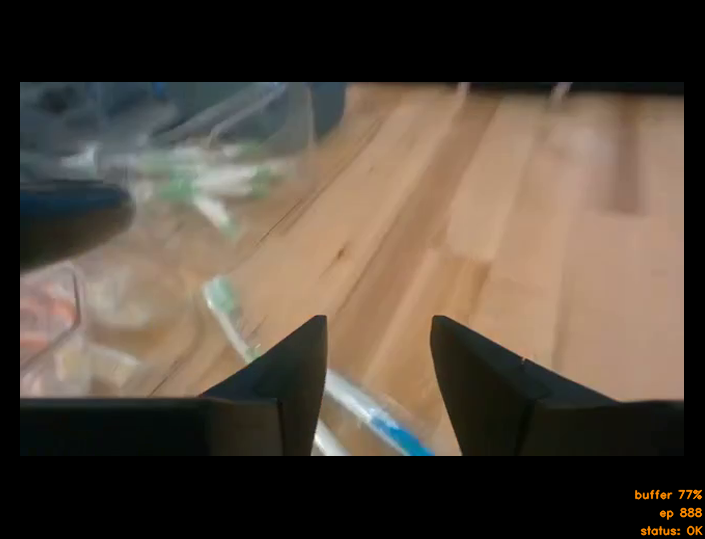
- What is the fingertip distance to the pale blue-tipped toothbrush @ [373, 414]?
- Close to 8.1 cm.
